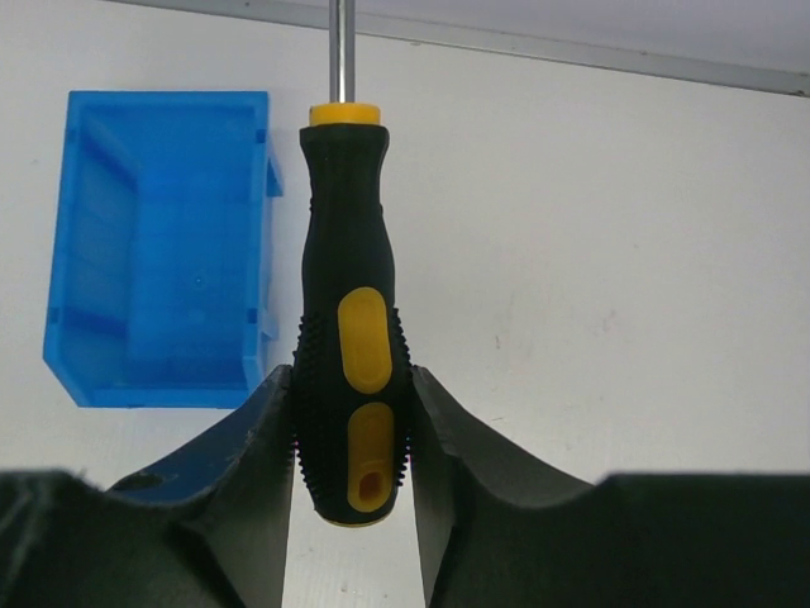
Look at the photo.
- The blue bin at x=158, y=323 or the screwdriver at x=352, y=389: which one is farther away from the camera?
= blue bin
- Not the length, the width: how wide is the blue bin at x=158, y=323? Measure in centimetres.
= 15.4
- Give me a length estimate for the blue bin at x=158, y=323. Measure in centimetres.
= 24.2
